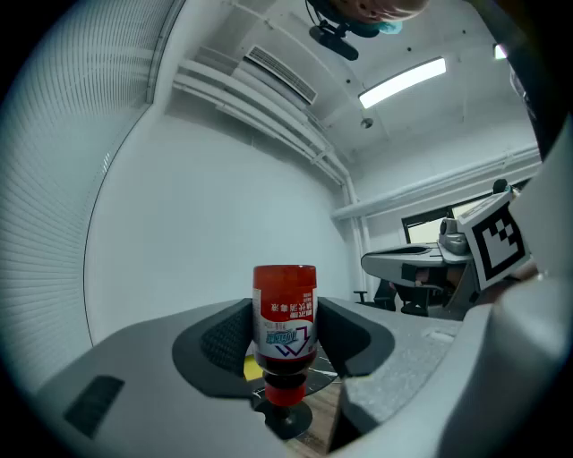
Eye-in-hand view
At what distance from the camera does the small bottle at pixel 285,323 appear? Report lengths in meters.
Seen from the camera, the small bottle at pixel 285,323 lies at a depth of 0.08 m.
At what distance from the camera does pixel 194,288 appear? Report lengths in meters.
Seen from the camera, pixel 194,288 lies at a depth of 0.81 m.
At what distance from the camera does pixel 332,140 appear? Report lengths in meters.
Seen from the camera, pixel 332,140 lies at a depth of 2.07 m.
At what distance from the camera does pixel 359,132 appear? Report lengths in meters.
Seen from the camera, pixel 359,132 lies at a depth of 2.07 m.
